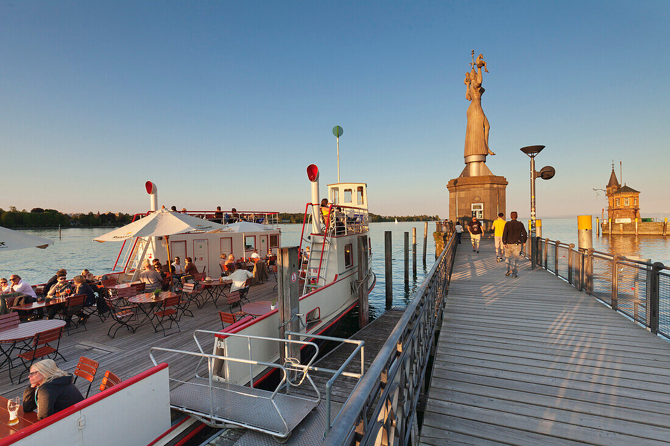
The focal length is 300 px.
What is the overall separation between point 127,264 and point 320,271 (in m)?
7.99

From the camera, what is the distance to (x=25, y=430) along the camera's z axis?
2.89m

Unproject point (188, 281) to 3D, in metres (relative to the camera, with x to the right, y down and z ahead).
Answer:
(-5.39, 2.15, 10.98)

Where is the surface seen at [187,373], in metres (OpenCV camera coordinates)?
(-2.77, 2.82, 5.61)

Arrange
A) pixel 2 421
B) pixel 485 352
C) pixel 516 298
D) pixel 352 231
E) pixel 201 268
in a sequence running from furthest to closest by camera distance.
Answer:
pixel 201 268
pixel 352 231
pixel 516 298
pixel 485 352
pixel 2 421

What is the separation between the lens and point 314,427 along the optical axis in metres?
4.32

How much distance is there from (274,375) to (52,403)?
432cm

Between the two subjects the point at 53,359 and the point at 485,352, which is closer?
the point at 485,352

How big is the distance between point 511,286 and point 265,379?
22.4 feet

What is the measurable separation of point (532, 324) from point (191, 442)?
6.17 metres

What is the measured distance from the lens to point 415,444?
2992 mm

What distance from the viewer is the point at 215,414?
4348mm

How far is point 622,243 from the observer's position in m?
52.3

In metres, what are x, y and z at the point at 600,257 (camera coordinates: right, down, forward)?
(6.08, 0.78, 6.83)

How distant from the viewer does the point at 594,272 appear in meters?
7.18

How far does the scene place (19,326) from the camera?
19.0 feet

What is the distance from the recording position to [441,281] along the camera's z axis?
6629mm

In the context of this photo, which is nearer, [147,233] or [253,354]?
[253,354]

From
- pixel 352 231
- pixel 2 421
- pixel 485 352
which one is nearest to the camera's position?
pixel 2 421

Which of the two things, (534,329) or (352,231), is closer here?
(534,329)

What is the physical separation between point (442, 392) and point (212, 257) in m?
13.9

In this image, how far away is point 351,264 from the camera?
1211 centimetres

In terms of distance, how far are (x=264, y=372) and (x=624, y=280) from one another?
297 inches
